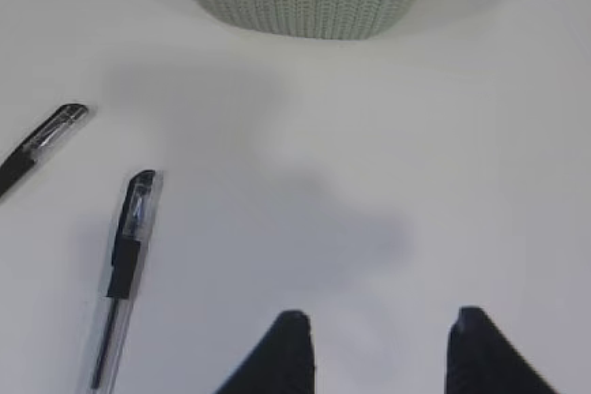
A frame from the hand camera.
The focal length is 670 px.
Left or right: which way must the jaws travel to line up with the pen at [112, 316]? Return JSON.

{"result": "left"}

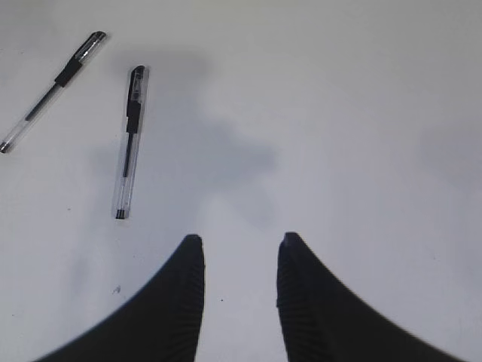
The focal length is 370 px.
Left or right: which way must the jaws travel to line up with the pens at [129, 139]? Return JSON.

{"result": "left"}

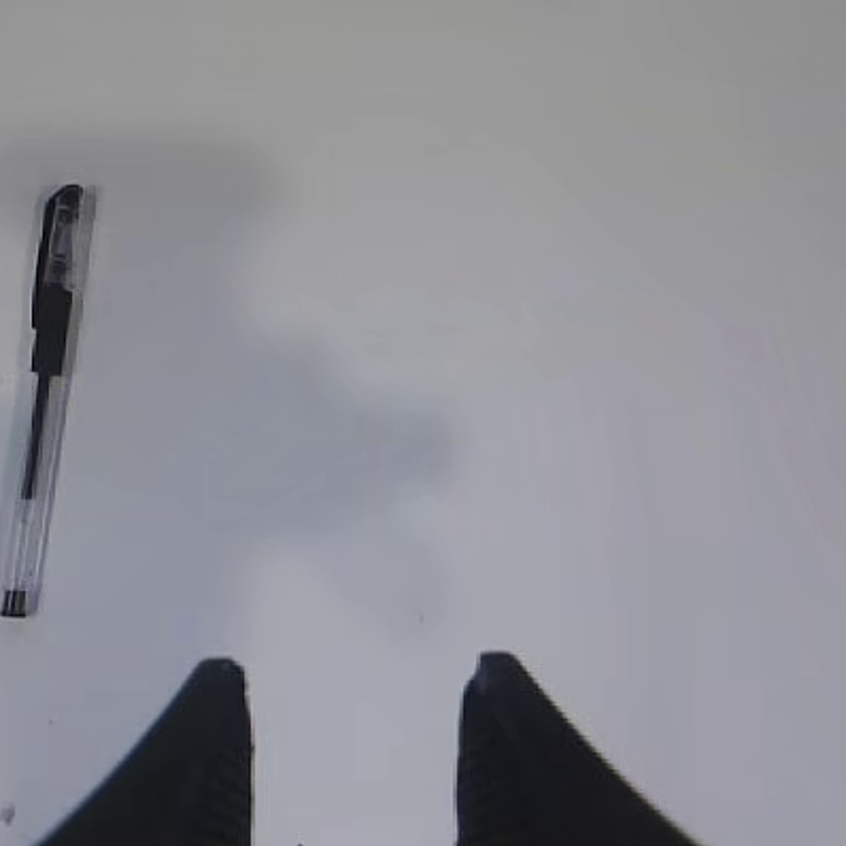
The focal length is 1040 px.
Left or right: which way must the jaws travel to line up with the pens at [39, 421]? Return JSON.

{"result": "left"}

